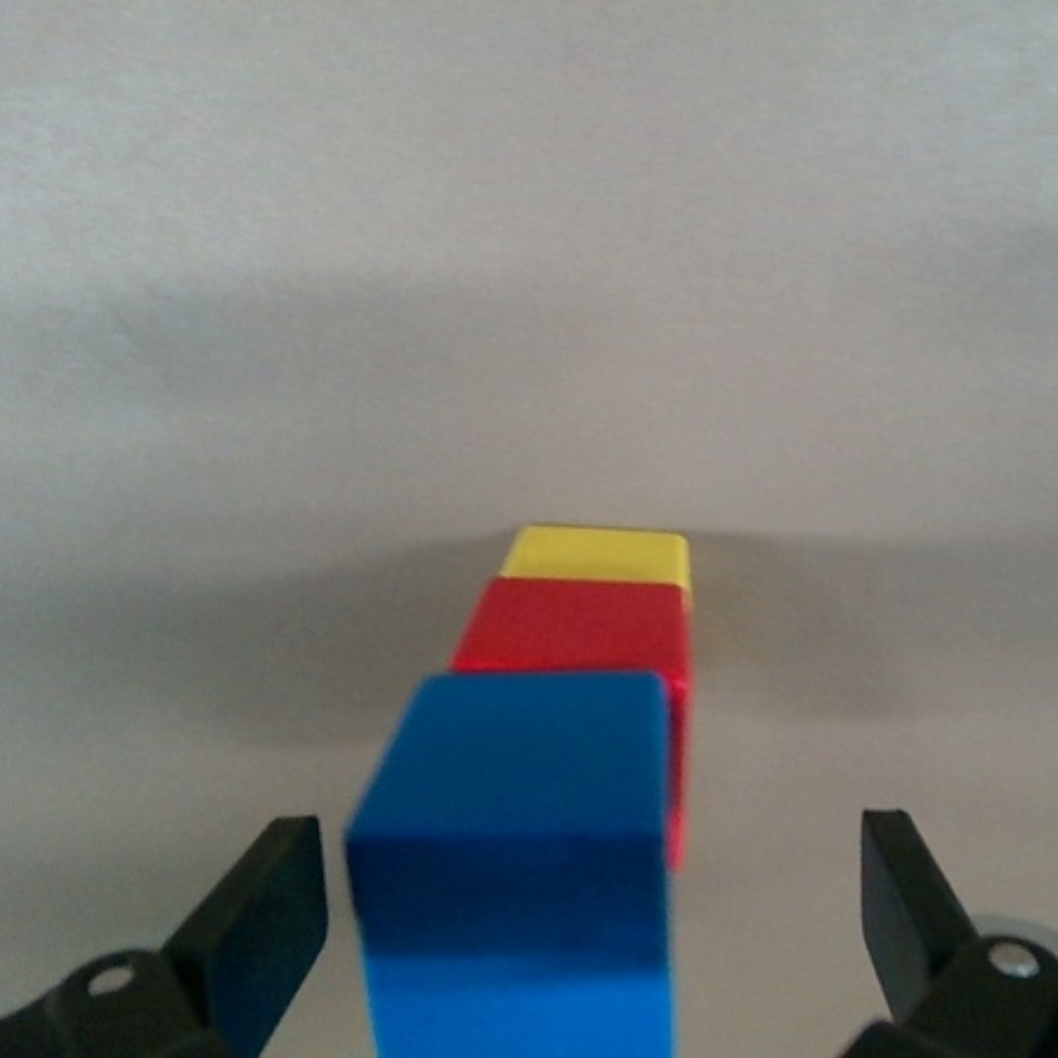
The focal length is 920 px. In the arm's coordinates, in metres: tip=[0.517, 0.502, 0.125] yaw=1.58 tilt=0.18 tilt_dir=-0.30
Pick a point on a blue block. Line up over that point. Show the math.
Blue block: at (508, 874)
Spot straight below the gripper: (592, 827)
Error right in the image ≈ -0.010 m
Error up in the image ≈ 0.009 m, after correcting for the viewing angle (in raw pixels, the point is below the landing spot)
Image right, in the arm's axes = (cos(yaw), sin(yaw)) = (cos(1.58), sin(1.58)) = (-0.009, 1.000)
Image up, in the arm's axes = (-sin(yaw), cos(yaw)) = (-1.000, -0.009)
Move = error right × image right + error up × image up = -0.010 × (-0.009, 1.000) + 0.009 × (-1.000, -0.009) = (-0.009, -0.010) m
Target = tip + move = (0.517, 0.502) + (-0.009, -0.010) = (0.508, 0.492) m
Length of the move = √((-0.009)² + (-0.010)²) = 0.013 m
Lined up to begin with (within 0.02 m)? 0.013 < 0.02, so yes
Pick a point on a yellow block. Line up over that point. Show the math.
Yellow block: at (544, 551)
Spot straight below the gripper: (592, 827)
Error right in the image ≈ -0.024 m
Error up in the image ≈ 0.016 m
Image right, in the arm's axes = (cos(yaw), sin(yaw)) = (cos(1.58), sin(1.58)) = (-0.009, 1.000)
Image up, in the arm's axes = (-sin(yaw), cos(yaw)) = (-1.000, -0.009)
Move = error right × image right + error up × image up = -0.024 × (-0.009, 1.000) + 0.016 × (-1.000, -0.009) = (-0.016, -0.024) m
Target = tip + move = (0.517, 0.502) + (-0.016, -0.024) = (0.501, 0.478) m
Length of the move = √((-0.016)² + (-0.024)²) = 0.029 m
Lined up to begin with (within 0.02 m)? 0.029 ≥ 0.02, so no
